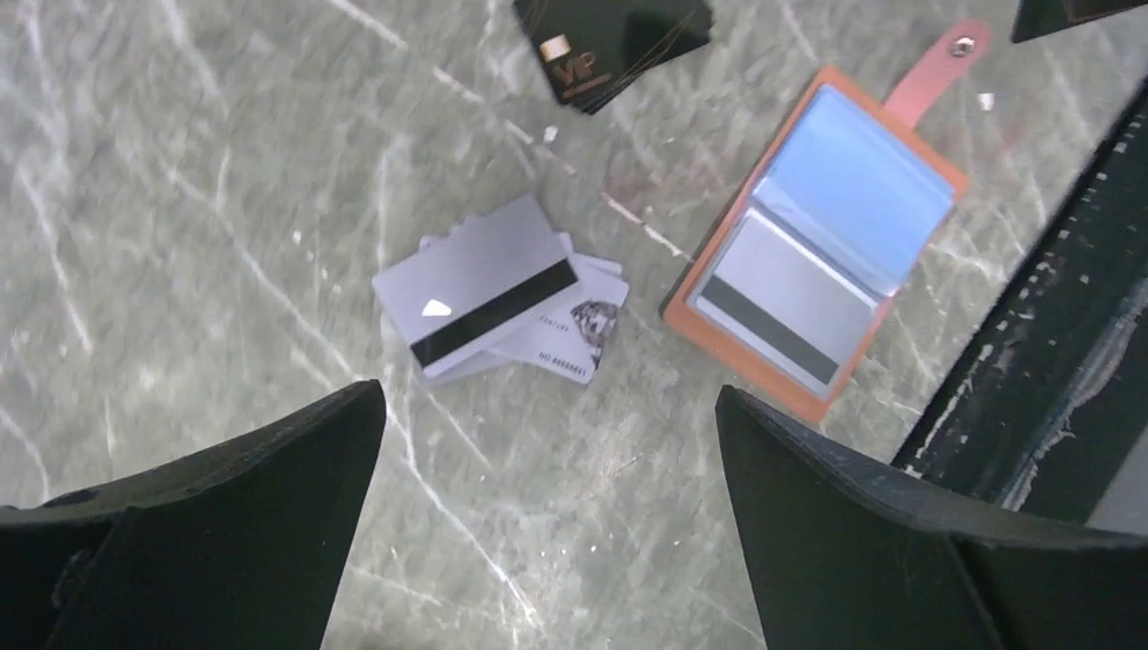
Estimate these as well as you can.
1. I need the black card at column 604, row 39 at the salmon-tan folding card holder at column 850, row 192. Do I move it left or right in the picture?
right
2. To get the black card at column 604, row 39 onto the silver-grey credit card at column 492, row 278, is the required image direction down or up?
down
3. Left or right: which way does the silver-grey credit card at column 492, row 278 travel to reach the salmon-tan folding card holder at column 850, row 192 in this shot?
right
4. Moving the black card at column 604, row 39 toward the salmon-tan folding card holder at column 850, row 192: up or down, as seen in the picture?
down
